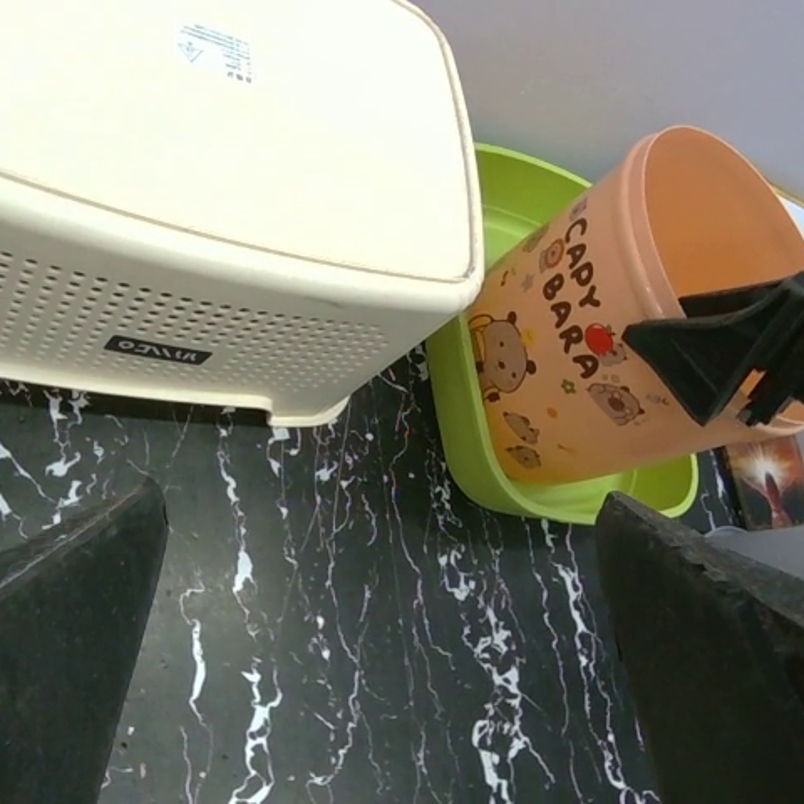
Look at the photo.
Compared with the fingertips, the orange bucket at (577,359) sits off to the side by 13.3cm to the right.
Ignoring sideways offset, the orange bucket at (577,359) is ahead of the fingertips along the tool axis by 26.8cm.
